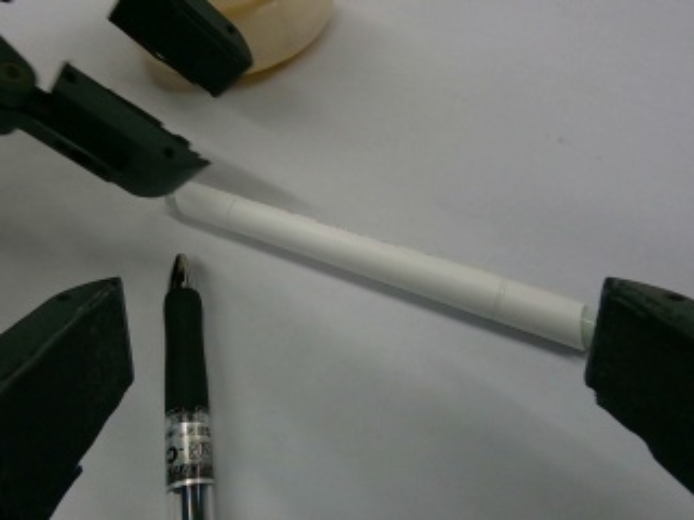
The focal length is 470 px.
Of the black pen at pixel (185,380) and the surface at (129,269), the one nearer the lens is the black pen at pixel (185,380).
By my estimate, the surface at (172,382) is 12.5cm from the camera.
Between the surface at (638,72) and the surface at (408,360), the one lying at greater depth is the surface at (638,72).
The picture puts the surface at (237,289) at a depth of 15.3cm.
The depth of the surface at (76,98) is 10.4cm.
The black pen at pixel (185,380) and the surface at (408,360) are 6.3cm apart.
